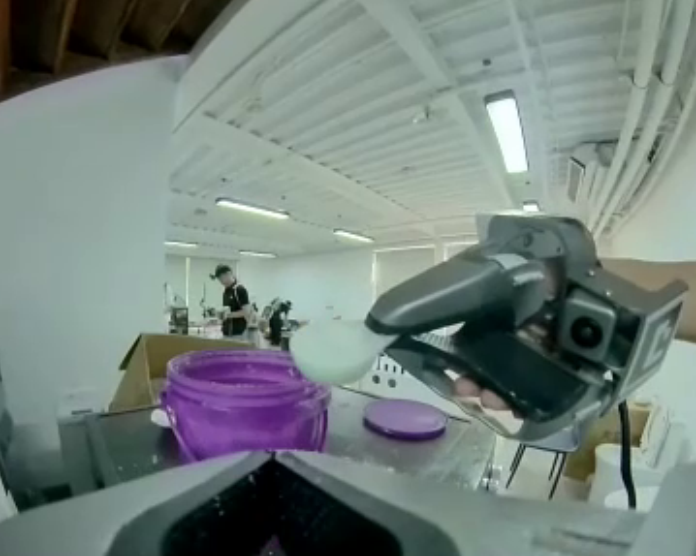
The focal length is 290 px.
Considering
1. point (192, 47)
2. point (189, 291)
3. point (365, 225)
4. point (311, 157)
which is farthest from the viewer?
point (365, 225)

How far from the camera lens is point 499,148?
2710 millimetres

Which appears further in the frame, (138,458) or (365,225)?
(365,225)

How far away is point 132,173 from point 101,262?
1.582 ft

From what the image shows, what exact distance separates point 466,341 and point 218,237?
15.977ft

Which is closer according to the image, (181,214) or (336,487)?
(336,487)

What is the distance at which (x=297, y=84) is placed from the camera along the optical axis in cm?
185.4

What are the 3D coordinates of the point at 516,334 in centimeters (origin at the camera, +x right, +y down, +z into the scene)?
(9.9, 3.0, 16.7)

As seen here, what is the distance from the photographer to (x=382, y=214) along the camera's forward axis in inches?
182.25

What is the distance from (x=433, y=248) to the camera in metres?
5.589

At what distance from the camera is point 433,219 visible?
522.3 cm

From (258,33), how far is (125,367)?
5.326 ft

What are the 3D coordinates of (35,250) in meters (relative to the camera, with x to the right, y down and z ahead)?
(-1.258, -0.151, 0.776)

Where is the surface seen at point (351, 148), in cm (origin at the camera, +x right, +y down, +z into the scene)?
(7.4, -127.1, 283.3)

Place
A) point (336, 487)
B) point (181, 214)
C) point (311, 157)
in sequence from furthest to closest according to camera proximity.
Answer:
point (181, 214)
point (311, 157)
point (336, 487)

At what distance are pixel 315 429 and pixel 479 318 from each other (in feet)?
0.551

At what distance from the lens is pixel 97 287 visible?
1027mm

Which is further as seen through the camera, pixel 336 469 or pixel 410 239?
pixel 410 239

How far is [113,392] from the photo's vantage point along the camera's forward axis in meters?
1.066

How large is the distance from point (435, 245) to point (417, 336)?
18.424 ft

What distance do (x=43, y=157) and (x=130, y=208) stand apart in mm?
476

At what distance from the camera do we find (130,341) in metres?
1.170

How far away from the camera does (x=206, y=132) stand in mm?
2147
